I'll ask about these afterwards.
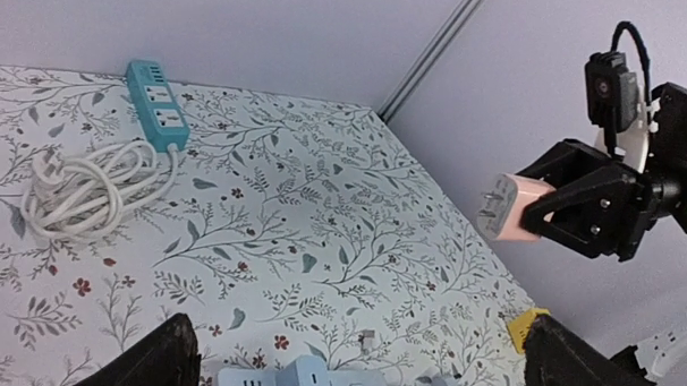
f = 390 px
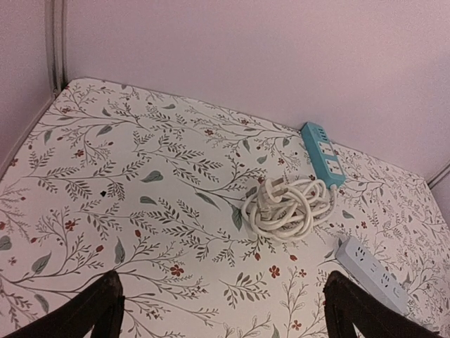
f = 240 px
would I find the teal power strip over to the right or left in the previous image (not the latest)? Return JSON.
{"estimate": "left"}
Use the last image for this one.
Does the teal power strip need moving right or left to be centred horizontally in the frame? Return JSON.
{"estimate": "left"}
